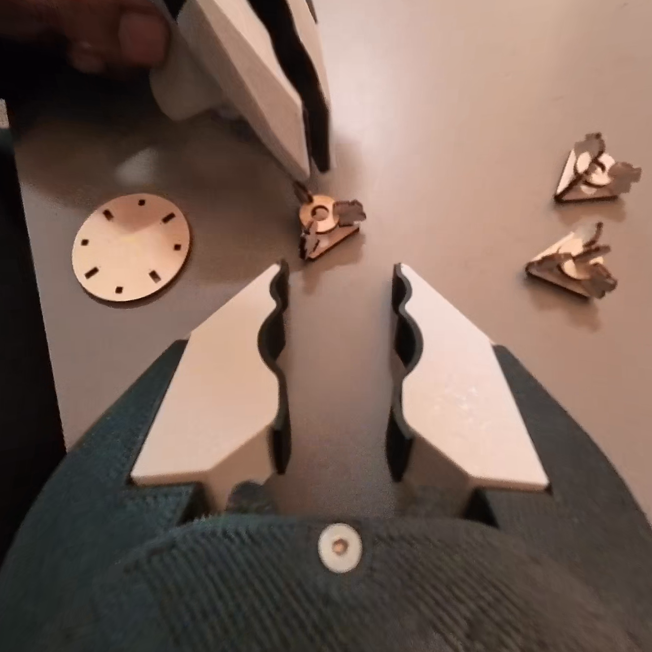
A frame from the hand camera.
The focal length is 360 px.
Of the spot at x=632, y=450 and the spot at x=22, y=52, the one nearer the lens is the spot at x=632, y=450.
Of the spot at x=143, y=479 and the spot at x=250, y=241, the one nearer the lens is the spot at x=143, y=479.
Of the spot at x=278, y=163 and the spot at x=294, y=107, the one nearer the lens is the spot at x=294, y=107.
Between the spot at x=294, y=107 and the spot at x=143, y=479, the distance is 12 cm.
